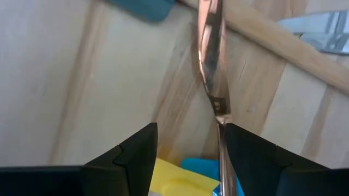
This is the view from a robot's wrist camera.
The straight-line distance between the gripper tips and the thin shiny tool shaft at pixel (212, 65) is 47 mm.
